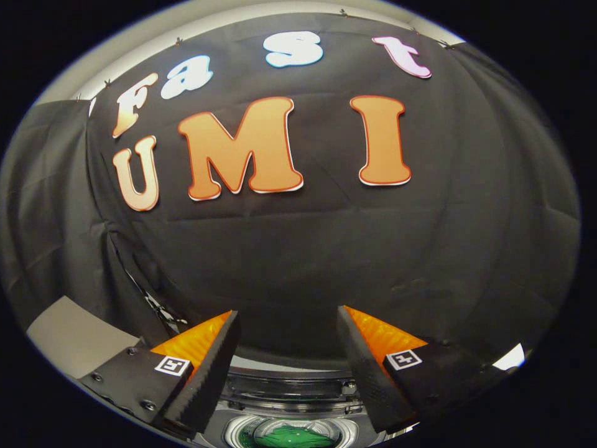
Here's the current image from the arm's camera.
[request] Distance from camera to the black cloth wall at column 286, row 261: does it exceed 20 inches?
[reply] yes
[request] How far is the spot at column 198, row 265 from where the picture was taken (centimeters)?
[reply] It's roughly 74.9 centimeters from the lens.
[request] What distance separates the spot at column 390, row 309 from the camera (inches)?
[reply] That's 27.1 inches.
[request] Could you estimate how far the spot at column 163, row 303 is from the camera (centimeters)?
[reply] Its depth is about 102.3 centimeters.
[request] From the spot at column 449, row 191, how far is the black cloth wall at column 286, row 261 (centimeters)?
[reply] It's about 61.0 centimeters.
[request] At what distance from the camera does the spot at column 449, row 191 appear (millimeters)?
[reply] About 526 millimeters from the camera.
